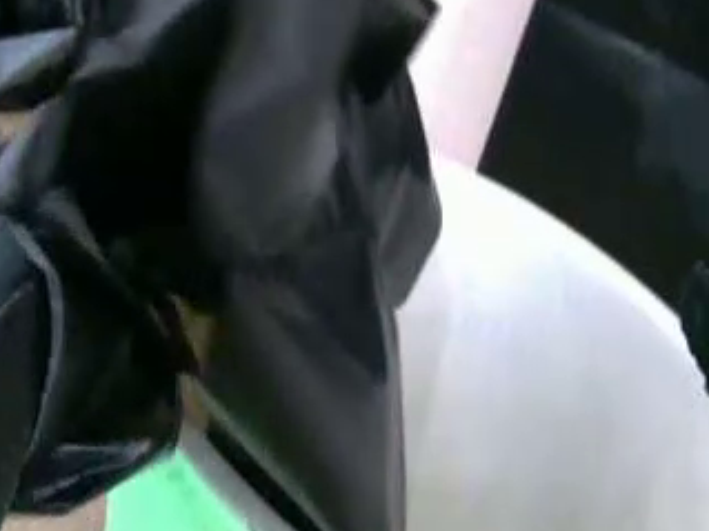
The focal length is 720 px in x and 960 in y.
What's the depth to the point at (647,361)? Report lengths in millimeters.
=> About 345 millimeters from the camera.
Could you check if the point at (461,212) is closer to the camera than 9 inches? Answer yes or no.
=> no
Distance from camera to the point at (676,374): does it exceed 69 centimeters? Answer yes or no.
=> no
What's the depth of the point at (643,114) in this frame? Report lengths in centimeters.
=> Maybe 46.2 centimeters.
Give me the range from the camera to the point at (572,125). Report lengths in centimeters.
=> Roughly 48.8 centimeters.
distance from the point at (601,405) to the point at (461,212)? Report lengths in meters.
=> Looks like 0.100 meters.
